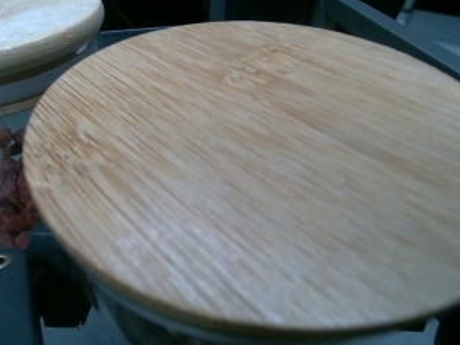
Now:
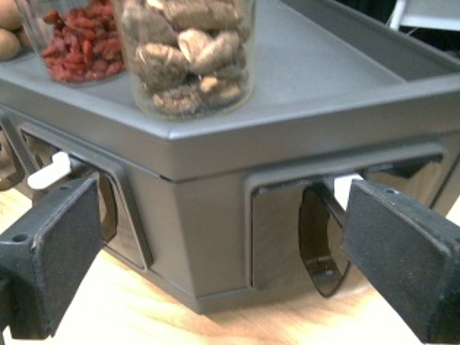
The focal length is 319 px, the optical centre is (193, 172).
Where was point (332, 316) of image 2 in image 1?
out of view
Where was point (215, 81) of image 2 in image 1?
out of view
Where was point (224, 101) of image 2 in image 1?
out of view
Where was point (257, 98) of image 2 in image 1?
out of view
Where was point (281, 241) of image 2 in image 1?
out of view
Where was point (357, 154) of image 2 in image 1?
out of view
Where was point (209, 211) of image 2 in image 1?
out of view
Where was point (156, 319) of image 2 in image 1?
out of view
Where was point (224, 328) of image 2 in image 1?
out of view
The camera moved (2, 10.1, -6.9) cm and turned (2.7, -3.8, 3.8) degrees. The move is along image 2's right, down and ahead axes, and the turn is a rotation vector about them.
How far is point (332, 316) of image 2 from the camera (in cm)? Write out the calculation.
Match in image 1: out of view, so can't triangulate
Depth ≈ 20.3 cm
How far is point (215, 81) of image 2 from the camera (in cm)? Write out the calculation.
Match in image 1: out of view, so can't triangulate
Depth ≈ 14.2 cm
